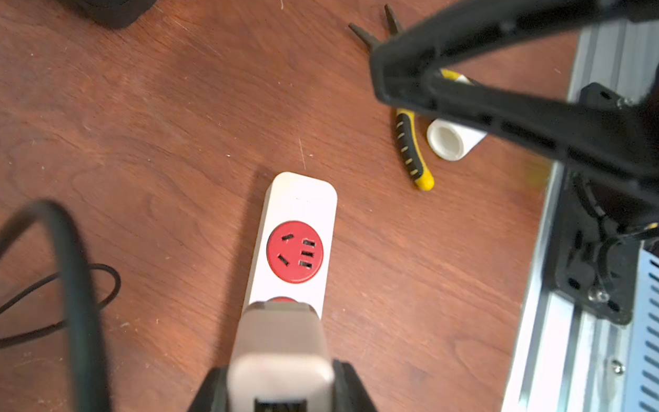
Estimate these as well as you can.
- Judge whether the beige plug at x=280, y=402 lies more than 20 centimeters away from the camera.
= No.
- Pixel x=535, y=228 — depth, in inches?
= 14
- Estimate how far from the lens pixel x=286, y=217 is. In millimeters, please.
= 243
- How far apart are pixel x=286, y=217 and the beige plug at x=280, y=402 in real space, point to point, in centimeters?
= 16
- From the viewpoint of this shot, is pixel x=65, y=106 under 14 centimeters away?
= No.
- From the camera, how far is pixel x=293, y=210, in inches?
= 10
